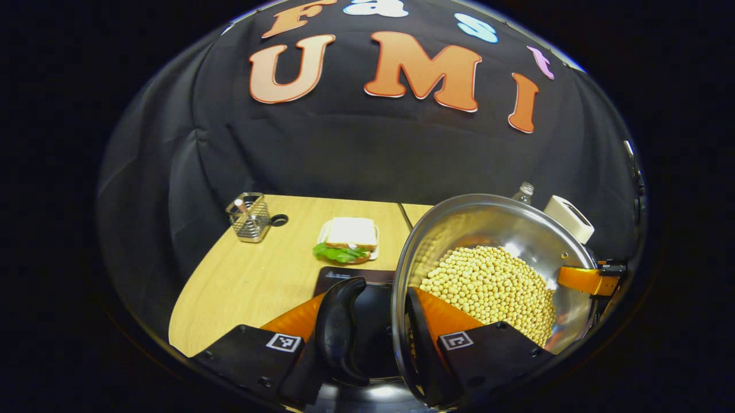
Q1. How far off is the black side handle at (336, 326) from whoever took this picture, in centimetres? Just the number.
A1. 7.7

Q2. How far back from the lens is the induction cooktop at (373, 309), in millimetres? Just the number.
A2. 234

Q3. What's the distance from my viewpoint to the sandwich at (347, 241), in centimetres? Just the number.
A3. 38.3

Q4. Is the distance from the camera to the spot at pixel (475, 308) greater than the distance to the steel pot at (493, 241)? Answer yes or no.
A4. No.

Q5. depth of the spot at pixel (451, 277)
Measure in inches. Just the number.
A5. 6.7

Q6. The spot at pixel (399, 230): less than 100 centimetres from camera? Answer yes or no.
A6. Yes.

